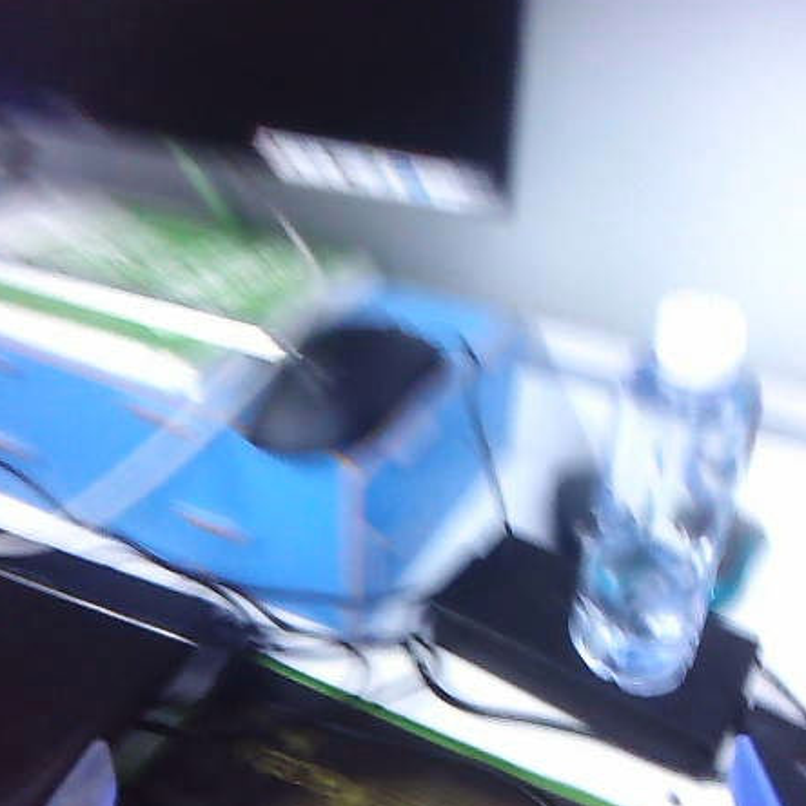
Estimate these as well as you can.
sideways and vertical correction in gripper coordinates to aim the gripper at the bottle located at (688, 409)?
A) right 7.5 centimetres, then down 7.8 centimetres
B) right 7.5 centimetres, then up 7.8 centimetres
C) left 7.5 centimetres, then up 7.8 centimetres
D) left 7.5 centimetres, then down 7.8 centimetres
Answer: A
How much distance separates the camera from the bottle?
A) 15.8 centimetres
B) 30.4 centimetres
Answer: B
